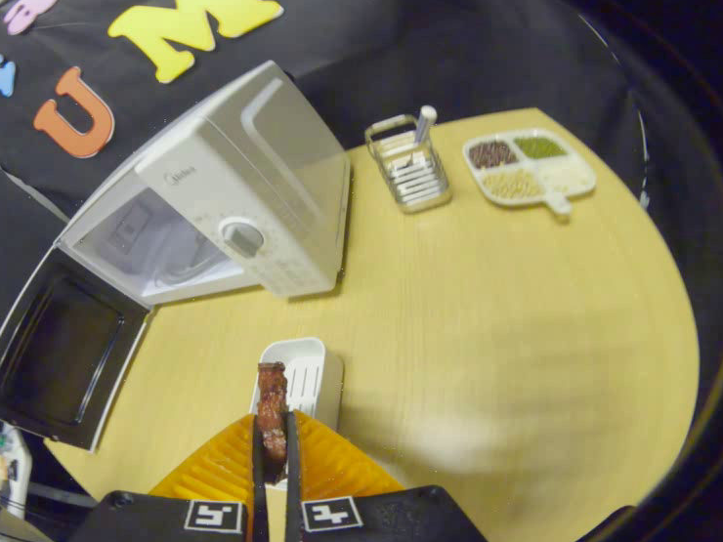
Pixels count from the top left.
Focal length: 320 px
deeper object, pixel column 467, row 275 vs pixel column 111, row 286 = pixel column 111, row 286
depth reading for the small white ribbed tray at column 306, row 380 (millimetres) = 277
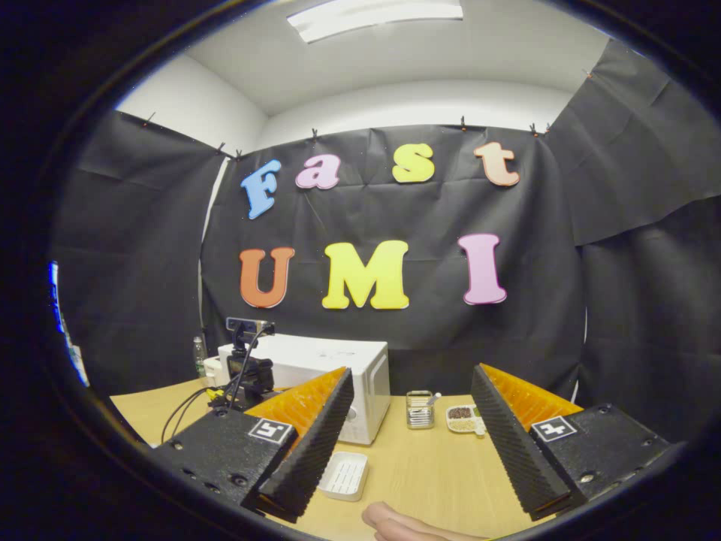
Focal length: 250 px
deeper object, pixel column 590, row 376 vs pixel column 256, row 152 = pixel column 256, row 152
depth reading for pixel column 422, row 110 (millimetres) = 1260
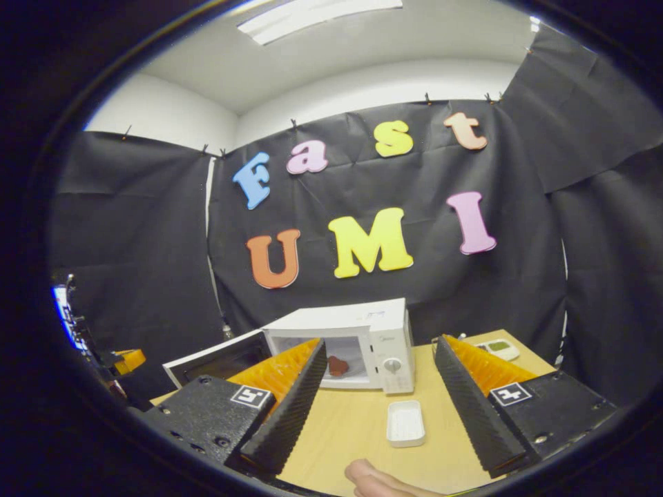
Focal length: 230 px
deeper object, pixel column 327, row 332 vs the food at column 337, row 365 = food at column 337, row 365
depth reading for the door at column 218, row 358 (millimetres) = 449
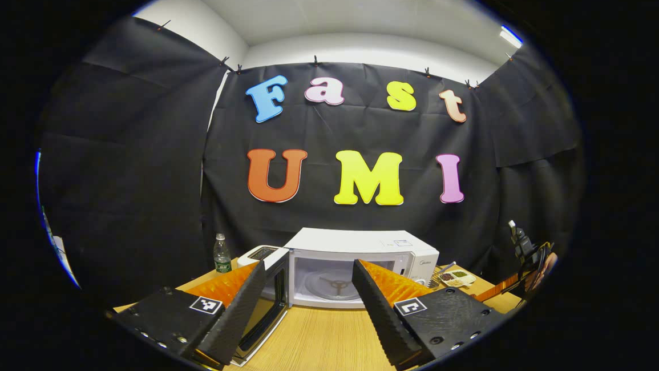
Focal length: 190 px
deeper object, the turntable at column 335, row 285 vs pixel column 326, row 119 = pixel column 326, row 119
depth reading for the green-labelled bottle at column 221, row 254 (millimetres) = 474
